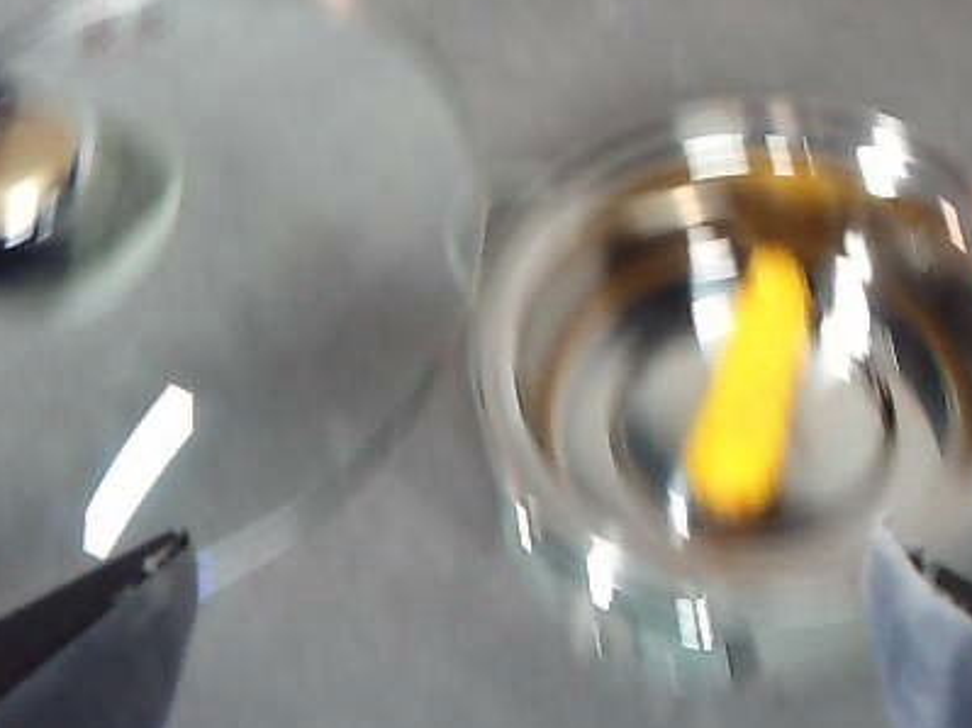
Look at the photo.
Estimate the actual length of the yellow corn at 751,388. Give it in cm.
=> ~13.6 cm
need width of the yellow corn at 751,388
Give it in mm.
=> ~41 mm
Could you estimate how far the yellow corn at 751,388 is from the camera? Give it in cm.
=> ~49.2 cm
